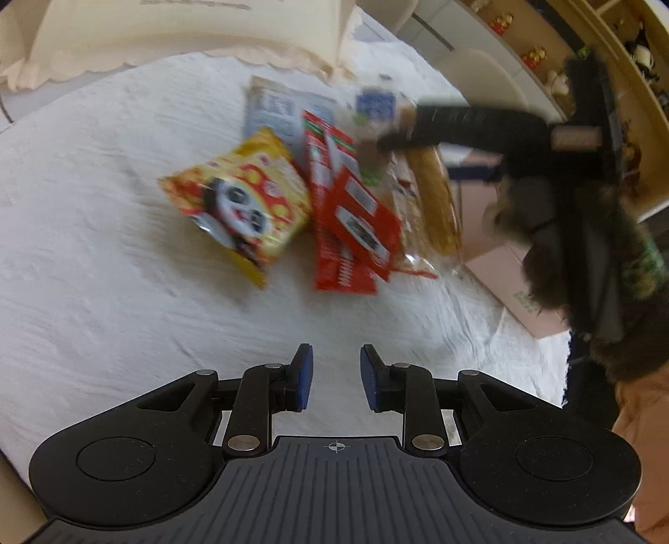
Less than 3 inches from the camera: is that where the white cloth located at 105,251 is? No.
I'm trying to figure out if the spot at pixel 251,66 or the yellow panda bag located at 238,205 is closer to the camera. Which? The yellow panda bag located at 238,205.
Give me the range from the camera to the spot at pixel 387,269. Approx. 8.9 inches.
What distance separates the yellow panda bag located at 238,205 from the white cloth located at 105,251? Approx. 3.4 inches.
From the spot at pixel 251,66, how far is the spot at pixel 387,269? Approx. 9.7 inches.
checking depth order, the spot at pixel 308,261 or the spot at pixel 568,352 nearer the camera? The spot at pixel 308,261.
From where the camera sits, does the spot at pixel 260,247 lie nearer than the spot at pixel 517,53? Yes.
